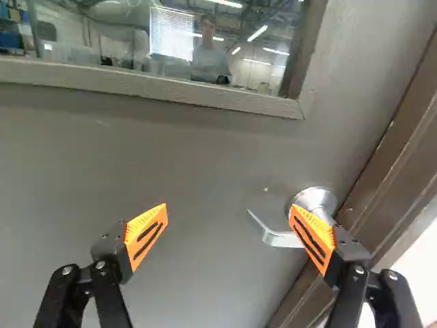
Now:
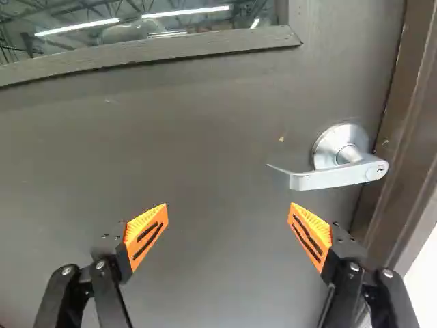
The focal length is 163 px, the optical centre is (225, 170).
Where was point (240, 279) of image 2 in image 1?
[197, 296]
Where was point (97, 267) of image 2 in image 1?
on the gripper
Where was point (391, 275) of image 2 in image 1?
on the gripper
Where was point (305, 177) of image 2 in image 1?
[278, 236]
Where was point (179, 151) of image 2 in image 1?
[166, 182]
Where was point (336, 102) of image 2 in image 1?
[319, 170]
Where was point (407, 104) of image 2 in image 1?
[375, 188]
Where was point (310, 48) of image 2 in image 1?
[310, 123]
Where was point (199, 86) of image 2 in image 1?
[201, 130]
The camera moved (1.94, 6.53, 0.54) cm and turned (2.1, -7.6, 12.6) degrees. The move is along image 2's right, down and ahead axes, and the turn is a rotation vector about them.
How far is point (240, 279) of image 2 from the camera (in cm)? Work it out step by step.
Same point in image 1: (197, 296)
Lens distortion: small
With the camera's turn undone = (197, 296) rotated by (-2.1, 7.6, -12.6) degrees = (248, 306)
Disparity in y = 306 - 279 = 27 px
Pixels from centre = 306 - 170 = 136 px
Depth = (focal length · move down - pixels from centre · move ahead) / disparity = (163 · 6.53 - 136 · 0.54) / 27 = (1064.39 - 73.44) / 27 = 990.95 / 27 = 36.7 cm
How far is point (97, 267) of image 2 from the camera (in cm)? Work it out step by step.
Same point in image 1: it moves with the camera, so can't triangulate
Depth ≈ 9.8 cm
